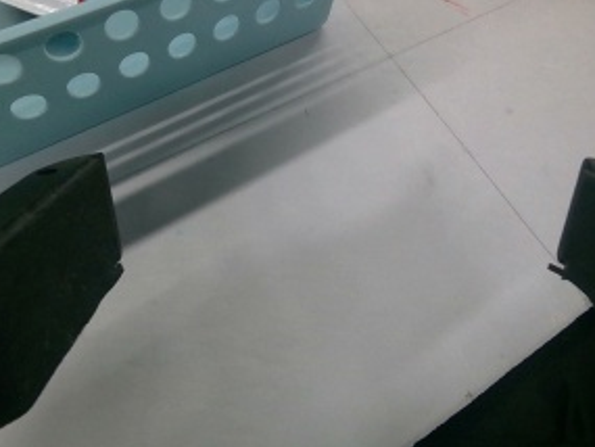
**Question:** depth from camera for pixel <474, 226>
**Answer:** 0.142 m

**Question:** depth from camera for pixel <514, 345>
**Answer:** 0.129 m

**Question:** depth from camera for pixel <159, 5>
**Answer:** 0.114 m

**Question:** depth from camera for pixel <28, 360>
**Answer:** 0.064 m

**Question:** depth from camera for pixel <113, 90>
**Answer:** 0.132 m

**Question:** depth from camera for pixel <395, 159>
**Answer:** 0.148 m

